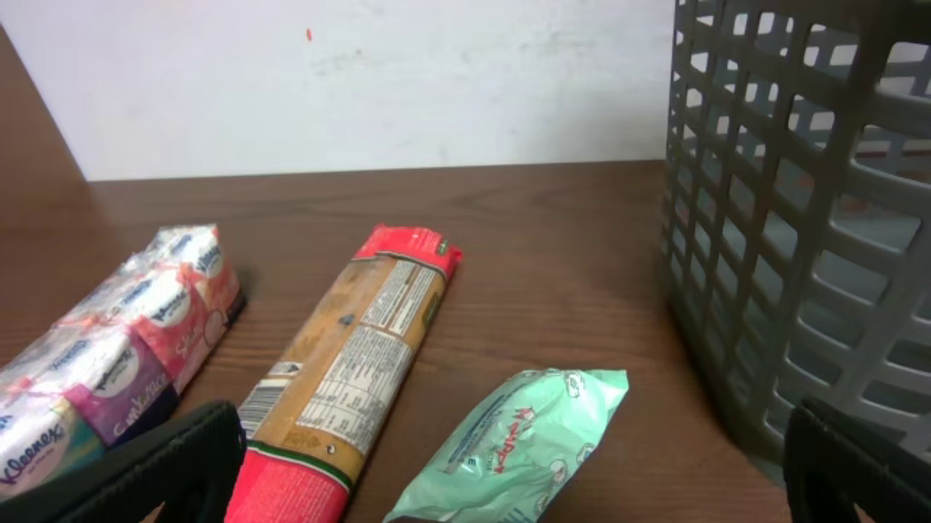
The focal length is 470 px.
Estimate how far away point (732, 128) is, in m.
0.21
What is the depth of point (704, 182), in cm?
25.9
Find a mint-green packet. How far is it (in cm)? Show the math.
Location: (525, 438)
Edges: (469, 416), (558, 490)
Span in the image = sqrt((558 - 469)^2 + (490 - 416)^2) = 116 px
Real span ≈ 5.5 cm
Distance = focal length * real span / span in the image = 470 * 5.5 / 116 = 22.3 cm
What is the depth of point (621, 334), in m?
0.35
